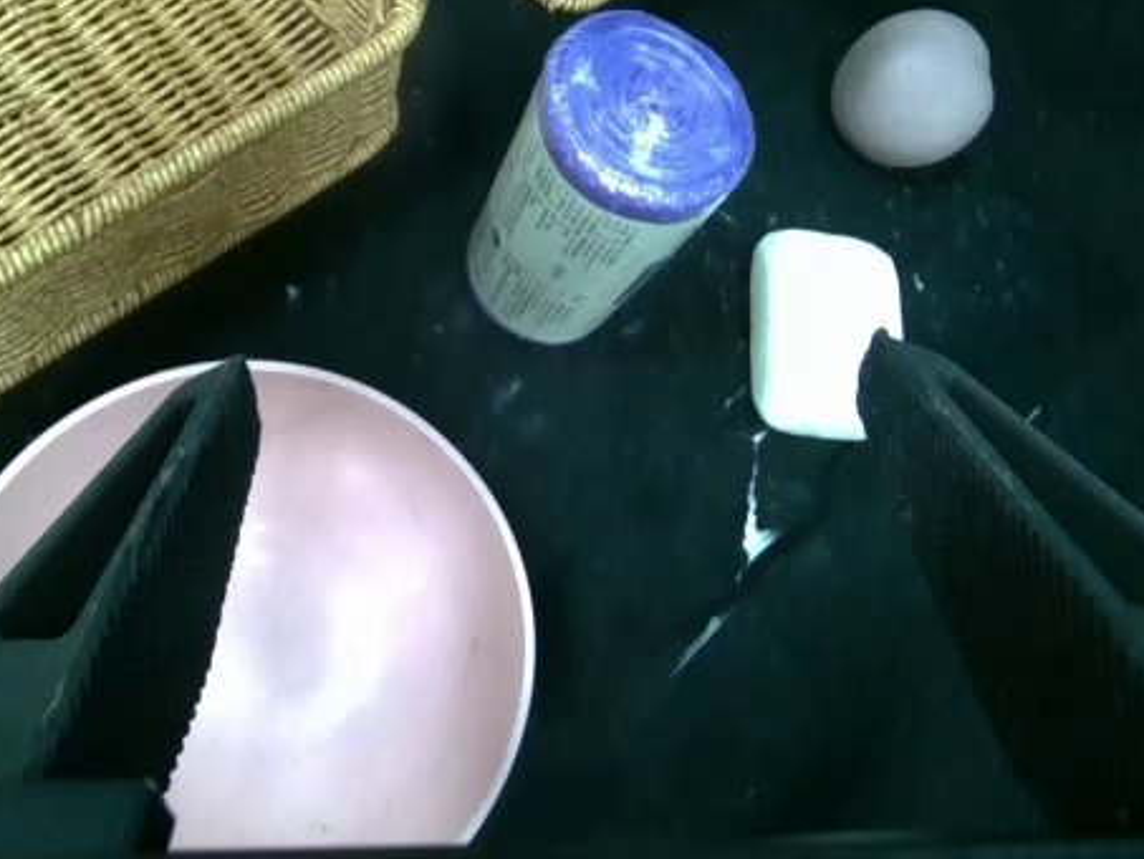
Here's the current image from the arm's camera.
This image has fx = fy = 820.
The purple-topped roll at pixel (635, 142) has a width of 60 mm.
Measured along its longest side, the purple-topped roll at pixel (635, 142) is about 118 mm.
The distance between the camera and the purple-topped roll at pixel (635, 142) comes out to 220 mm.
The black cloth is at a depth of 403 mm.
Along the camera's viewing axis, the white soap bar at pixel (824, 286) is 335 mm out.
